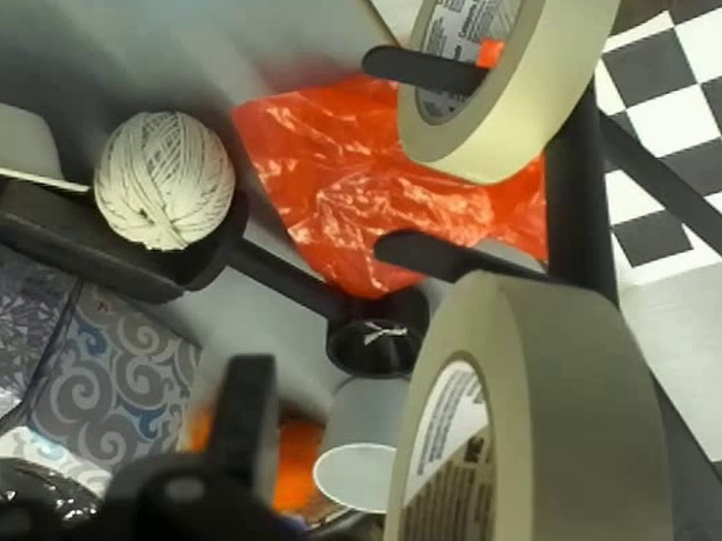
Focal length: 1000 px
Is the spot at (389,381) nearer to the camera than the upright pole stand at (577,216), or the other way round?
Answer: the upright pole stand at (577,216)
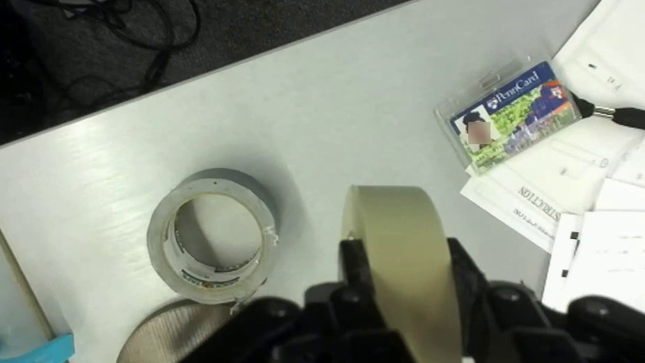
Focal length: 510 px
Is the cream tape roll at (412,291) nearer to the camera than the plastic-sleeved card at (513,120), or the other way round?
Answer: the cream tape roll
